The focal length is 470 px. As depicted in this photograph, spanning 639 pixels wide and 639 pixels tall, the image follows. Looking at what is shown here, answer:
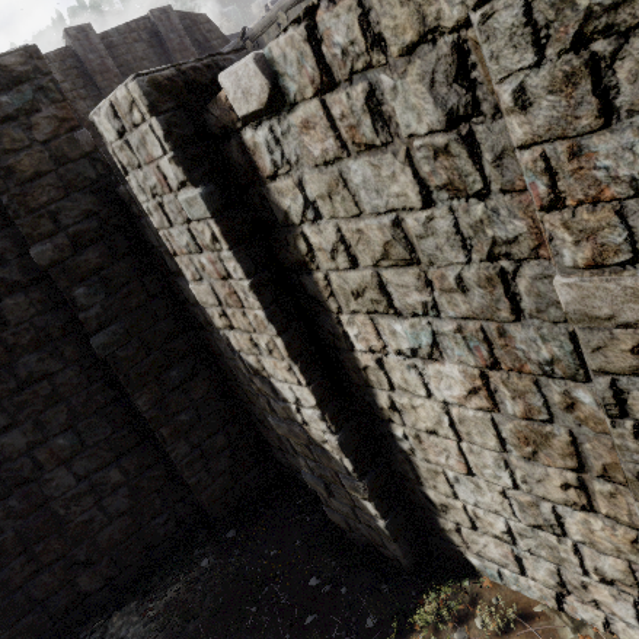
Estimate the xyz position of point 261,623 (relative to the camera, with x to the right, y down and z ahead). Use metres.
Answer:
(-0.69, 3.84, 6.62)

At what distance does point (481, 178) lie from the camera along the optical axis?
2.69 metres

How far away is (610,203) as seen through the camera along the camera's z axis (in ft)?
6.27

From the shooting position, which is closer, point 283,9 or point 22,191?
point 22,191

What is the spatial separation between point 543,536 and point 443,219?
10.8 ft

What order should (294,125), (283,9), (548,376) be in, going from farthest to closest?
(283,9)
(294,125)
(548,376)

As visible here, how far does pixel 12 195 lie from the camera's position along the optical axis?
6.27m

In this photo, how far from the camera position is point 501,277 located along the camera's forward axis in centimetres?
303

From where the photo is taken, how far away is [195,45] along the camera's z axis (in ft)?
83.3

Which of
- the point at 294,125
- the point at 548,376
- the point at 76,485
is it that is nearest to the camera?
the point at 548,376

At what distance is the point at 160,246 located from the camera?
662 cm

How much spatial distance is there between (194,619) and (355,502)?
308cm

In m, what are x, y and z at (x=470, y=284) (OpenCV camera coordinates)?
(1.10, -0.26, 3.25)

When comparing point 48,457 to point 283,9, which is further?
point 283,9

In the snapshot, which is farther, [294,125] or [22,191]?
[22,191]

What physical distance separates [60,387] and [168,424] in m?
1.60

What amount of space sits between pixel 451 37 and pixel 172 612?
817cm

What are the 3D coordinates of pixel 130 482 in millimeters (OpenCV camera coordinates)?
(-2897, 2474, 8015)

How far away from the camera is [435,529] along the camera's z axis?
5.88 metres

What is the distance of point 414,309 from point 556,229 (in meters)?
1.74

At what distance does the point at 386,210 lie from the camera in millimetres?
3373

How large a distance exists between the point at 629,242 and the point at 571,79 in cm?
78

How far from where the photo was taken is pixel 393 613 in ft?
19.3
